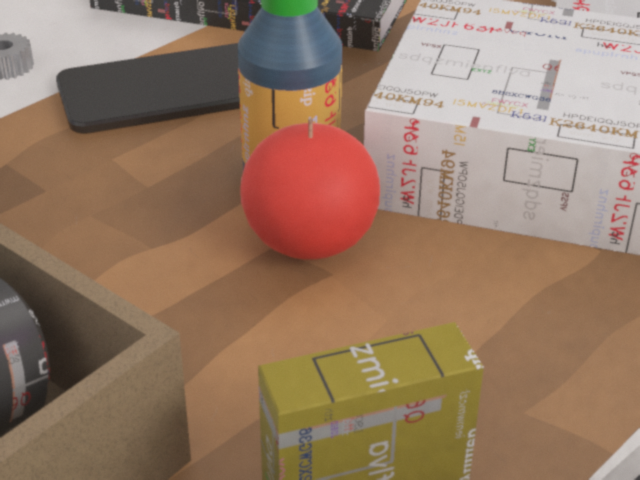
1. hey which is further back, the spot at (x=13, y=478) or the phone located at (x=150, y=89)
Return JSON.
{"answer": "phone located at (x=150, y=89)"}
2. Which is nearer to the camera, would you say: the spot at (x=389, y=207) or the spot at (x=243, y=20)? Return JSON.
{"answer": "spot at (x=389, y=207)"}
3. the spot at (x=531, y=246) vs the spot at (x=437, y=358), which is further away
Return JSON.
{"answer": "spot at (x=531, y=246)"}
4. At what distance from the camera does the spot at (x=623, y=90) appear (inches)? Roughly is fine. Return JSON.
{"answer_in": 25}
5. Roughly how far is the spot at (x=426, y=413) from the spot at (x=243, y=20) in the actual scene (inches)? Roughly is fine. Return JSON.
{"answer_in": 18}
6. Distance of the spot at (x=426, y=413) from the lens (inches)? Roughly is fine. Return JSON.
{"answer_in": 17}
